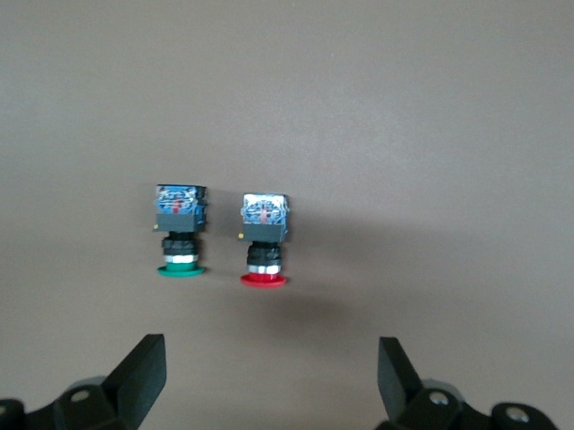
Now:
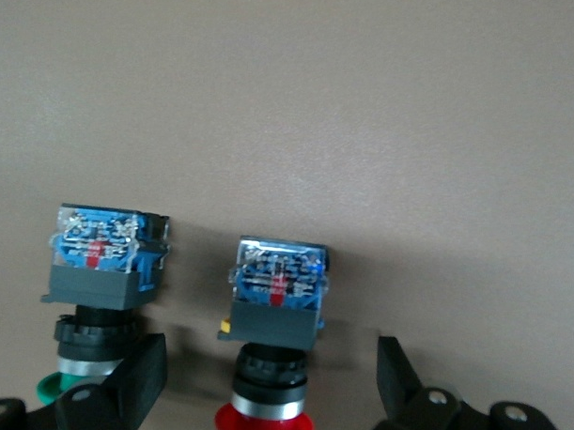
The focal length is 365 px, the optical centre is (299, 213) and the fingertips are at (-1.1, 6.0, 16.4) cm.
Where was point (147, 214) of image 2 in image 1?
[197, 186]
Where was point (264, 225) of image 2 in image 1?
[255, 187]
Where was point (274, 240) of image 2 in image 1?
[260, 193]
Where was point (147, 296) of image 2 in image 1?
[201, 226]
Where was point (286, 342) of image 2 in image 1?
[268, 239]
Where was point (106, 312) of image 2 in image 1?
[184, 233]
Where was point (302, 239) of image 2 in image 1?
[274, 192]
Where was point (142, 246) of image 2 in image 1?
[198, 202]
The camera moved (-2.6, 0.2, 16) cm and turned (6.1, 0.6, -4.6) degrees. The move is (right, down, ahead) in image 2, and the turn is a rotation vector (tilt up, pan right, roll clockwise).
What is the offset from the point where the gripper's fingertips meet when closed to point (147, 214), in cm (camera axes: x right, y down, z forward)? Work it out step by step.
In image 1: (197, 186)
Lens distortion: small
Corrected for the turn = (197, 186) rotated by (-6.1, -0.6, 4.6) degrees = (194, 217)
Shift in x = 194 - 147 = 47 px
Pixels from centre = 194 - 299 = -105 px
Depth = (focal length * move right - pixels from centre * move ahead) / shift = (365 * (-2.6) - (-105) * 16) / 47 = (-949 - (-1680)) / 47 = 731 / 47 = 15.6 cm
Right of the camera = (x - centre x) * depth / focal length = (147 - 299) * 15.6 / 365 = -6.5 cm
Down from the camera = (y - centre y) * depth / focal length = (214 - 213) * 15.6 / 365 = 0.0 cm
Offset = (right, down, depth) - fingertips = (-6.5, 0.0, 15.6) - (-1.1, 6.0, 16.4) = (-5.4, -6.0, -0.8) cm
Is that point where the fingertips would close? no
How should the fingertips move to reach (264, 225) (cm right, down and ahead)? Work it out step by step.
In image 1: (255, 187)
Lens distortion: small
Corrected for the turn = (255, 187) rotated by (-6.1, -0.6, 4.6) degrees = (252, 222)
Shift in x = 252 - 264 = -12 px
Pixels from centre = 252 - 299 = -47 px
Depth = (focal length * move right - pixels from centre * move ahead) / shift = (365 * (-2.6) - (-47) * 16) / (-12) = (-949 - (-752)) / (-12) = -197 / (-12) = 16.4 cm
Right of the camera = (x - centre x) * depth / focal length = (264 - 299) * 16.4 / 365 = -1.6 cm
Down from the camera = (y - centre y) * depth / focal length = (225 - 213) * 16.4 / 365 = 0.5 cm
Offset = (right, down, depth) - fingertips = (-1.6, 0.5, 16.4) - (-1.1, 6.0, 16.4) = (-0.5, -5.5, 0.0) cm
Is that point where the fingertips would close? no
